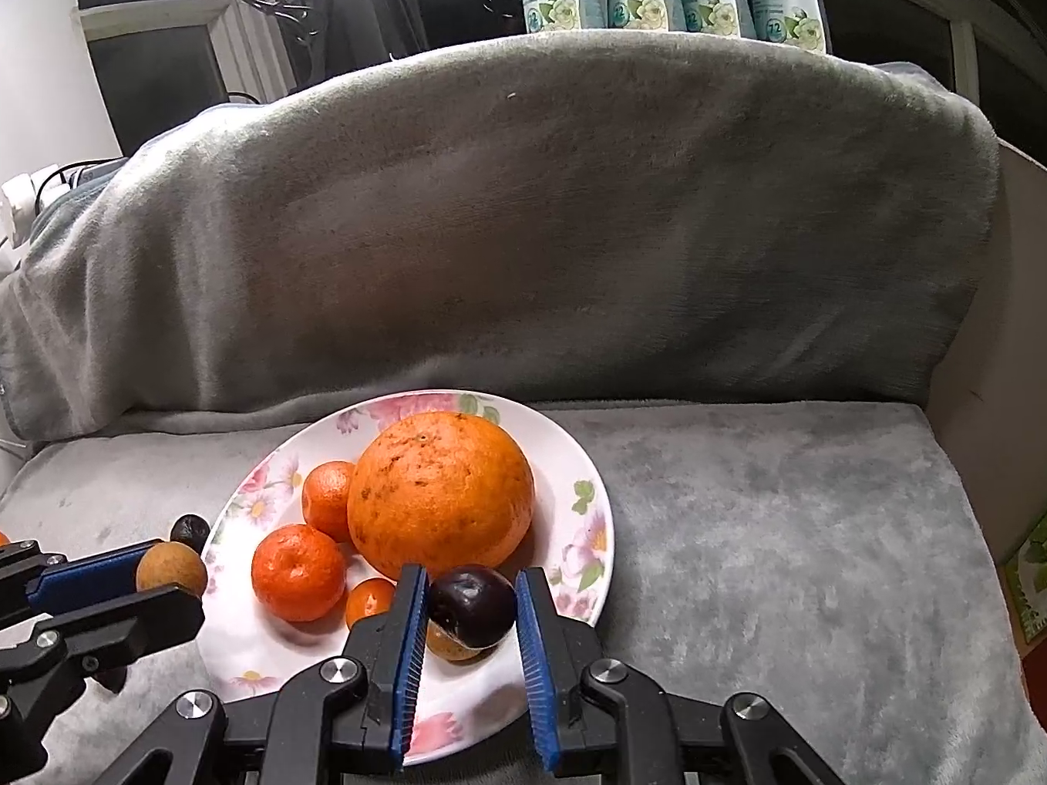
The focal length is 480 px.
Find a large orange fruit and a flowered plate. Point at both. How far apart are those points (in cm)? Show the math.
Large orange fruit: pixel (444, 493), depth ≈ 15.3 cm
Flowered plate: pixel (247, 646), depth ≈ 16.8 cm
Gap in the image plane ≈ 10.5 cm
Depth gap = 16.8 − 15.3 = 1.5 cm
Distance = √(gap in the image plane² + depth gap²) = √(10.5² + 1.5²) = 10.6 cm
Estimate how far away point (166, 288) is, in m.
0.255
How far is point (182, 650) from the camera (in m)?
0.193
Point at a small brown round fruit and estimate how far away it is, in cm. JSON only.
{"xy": [170, 563], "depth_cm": 12.1}
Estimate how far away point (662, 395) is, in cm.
24.6
